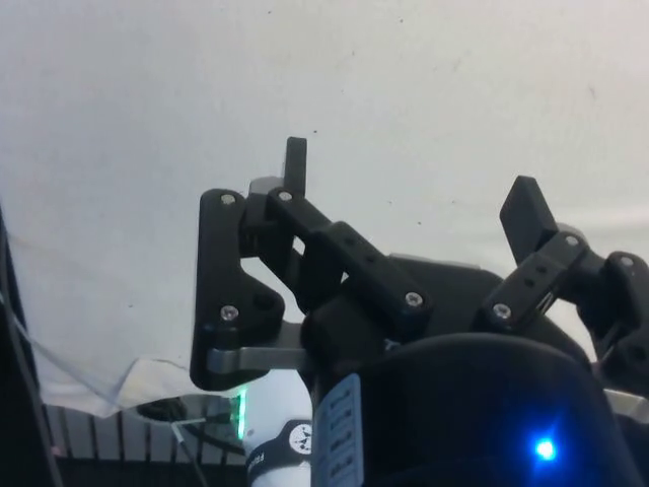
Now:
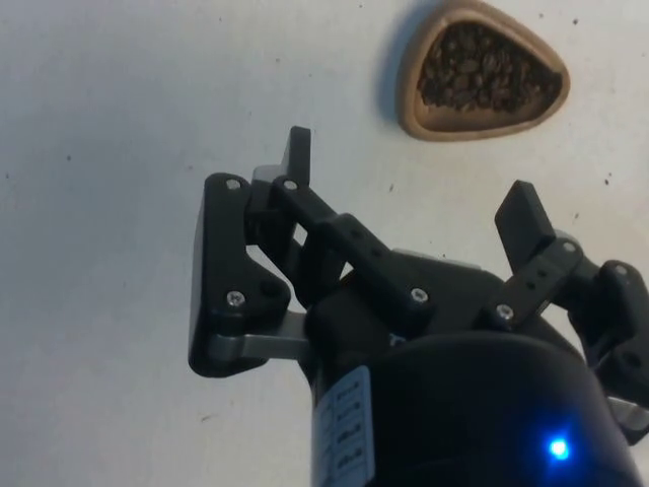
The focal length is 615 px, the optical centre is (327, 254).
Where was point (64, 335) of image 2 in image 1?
[108, 124]
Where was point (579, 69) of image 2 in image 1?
out of view
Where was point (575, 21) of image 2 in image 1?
out of view
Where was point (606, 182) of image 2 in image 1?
out of view
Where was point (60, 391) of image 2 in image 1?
[114, 176]
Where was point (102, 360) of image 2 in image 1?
[142, 145]
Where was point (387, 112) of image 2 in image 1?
out of view
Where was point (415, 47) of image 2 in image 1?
out of view
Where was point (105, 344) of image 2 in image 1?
[141, 130]
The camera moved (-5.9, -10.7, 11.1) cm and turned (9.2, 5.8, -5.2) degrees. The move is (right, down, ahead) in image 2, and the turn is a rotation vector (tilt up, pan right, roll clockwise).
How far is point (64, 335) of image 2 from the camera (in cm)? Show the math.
In image 1: (108, 124)
Lens distortion: small
Corrected for the turn = (108, 124) rotated by (-9.2, -5.8, 5.2) degrees = (50, 199)
Shift in y = 199 − 335 = -136 px
Pixels from centre = 199 − 254 = -55 px
Depth = (focal length × move down − pixels from centre × move ahead) / shift = (615 × (-10.7) − (-55) × 11.1) / (-136) = (-6580.5 − (-610.5)) / (-136) = -5970 / (-136) = 43.9 cm
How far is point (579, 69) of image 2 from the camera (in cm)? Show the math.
In image 1: out of view, so can't triangulate
Depth by eye ≈ 35.4 cm
